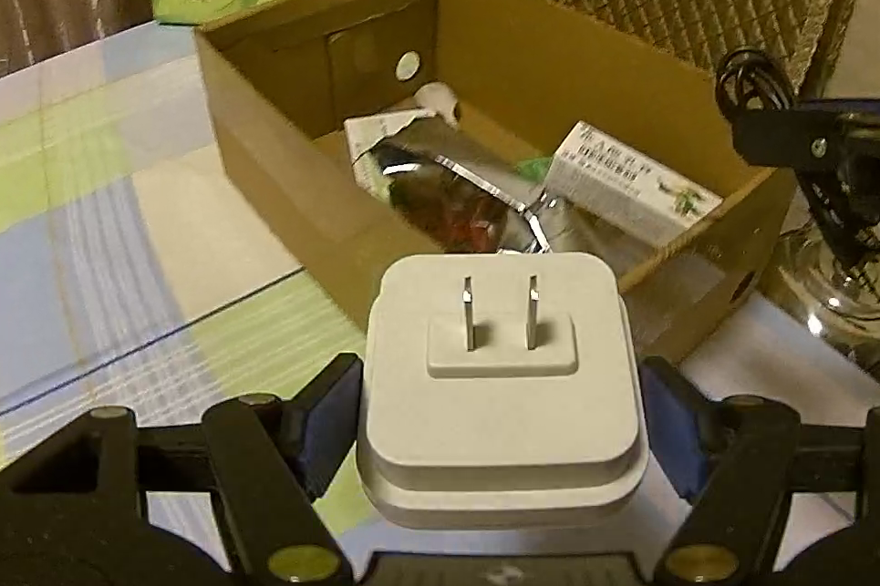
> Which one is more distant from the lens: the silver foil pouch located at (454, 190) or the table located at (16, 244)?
Comparing the silver foil pouch located at (454, 190) with the table located at (16, 244), the object at greater depth is the table.
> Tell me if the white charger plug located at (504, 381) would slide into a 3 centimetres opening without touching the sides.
no
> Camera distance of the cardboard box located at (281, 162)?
Judging by eye, the cardboard box located at (281, 162) is 36.8 centimetres from the camera.
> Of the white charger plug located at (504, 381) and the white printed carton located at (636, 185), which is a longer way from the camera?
As for the white charger plug located at (504, 381) and the white printed carton located at (636, 185), the farther away is the white printed carton.
